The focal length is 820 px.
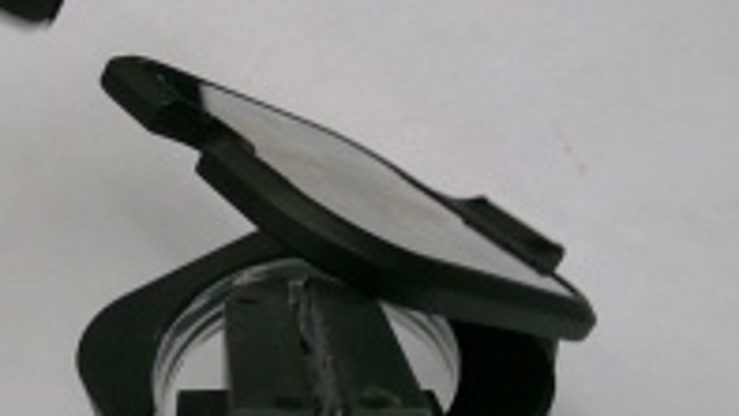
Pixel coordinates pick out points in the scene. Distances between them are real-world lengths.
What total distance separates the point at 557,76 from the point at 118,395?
29.1 centimetres

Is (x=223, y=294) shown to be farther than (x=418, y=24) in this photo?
No

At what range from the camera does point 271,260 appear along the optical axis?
0.171m

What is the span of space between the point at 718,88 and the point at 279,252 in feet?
0.878

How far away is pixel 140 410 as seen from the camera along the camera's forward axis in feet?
0.455

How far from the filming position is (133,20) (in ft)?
1.467

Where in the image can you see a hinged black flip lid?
(354, 196)

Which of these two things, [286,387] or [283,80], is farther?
[283,80]

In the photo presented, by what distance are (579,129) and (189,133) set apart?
250 mm

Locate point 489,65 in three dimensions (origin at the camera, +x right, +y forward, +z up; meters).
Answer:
(0.053, 0.397, 0.064)

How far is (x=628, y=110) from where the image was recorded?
0.364 meters

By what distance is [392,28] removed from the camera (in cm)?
43.0

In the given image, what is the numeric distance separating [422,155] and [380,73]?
70mm

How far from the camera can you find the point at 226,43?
1.385 feet

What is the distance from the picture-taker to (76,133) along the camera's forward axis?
36.2 centimetres

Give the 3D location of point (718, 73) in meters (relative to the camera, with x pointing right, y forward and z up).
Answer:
(0.146, 0.386, 0.056)

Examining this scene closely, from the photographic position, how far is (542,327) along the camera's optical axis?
5.48 inches

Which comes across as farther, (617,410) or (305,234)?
(617,410)
